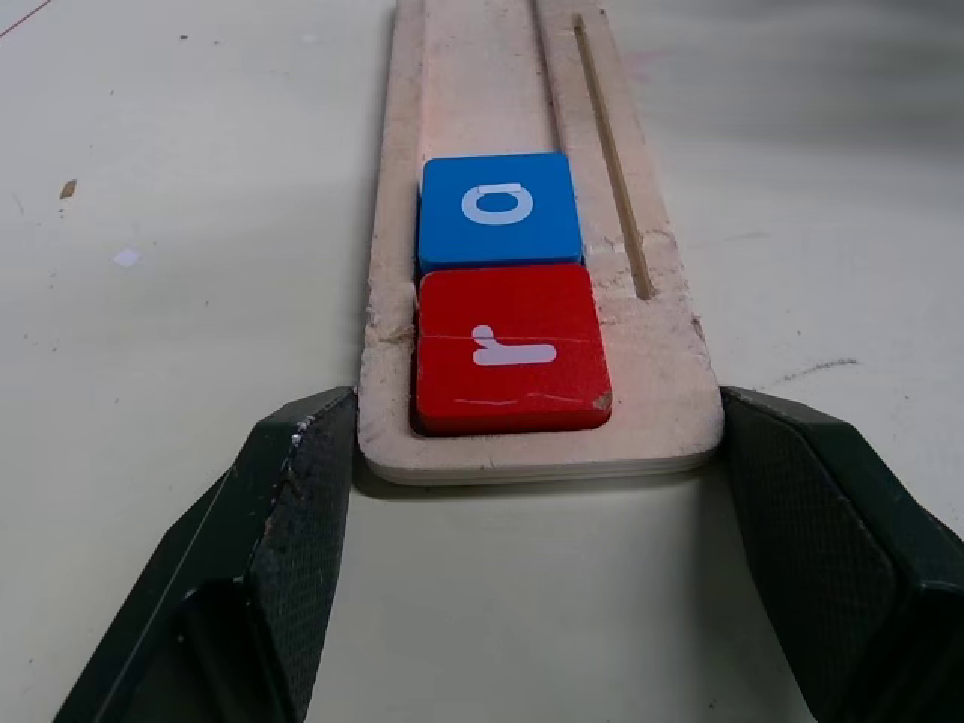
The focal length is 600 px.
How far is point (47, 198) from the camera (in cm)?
15.5
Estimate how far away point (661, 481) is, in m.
0.10
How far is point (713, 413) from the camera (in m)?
0.10
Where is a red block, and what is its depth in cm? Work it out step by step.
Position in the image: (509, 342)
Opposite edges: (418, 354), (601, 345)
Span in pixels = sqrt((601 - 418)^2 + (354 - 345)^2) = 183 px
Physical span ≈ 3.1 cm
Distance = focal length * physical span / span in pixels = 600 * 3.1 / 183 = 10.2 cm
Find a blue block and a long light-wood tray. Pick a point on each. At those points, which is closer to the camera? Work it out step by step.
Blue block: pixel (493, 210), depth ≈ 12.2 cm
Long light-wood tray: pixel (490, 76), depth ≈ 17.2 cm
Comparison: 12.2 < 17.2
Closer to the camera: blue block
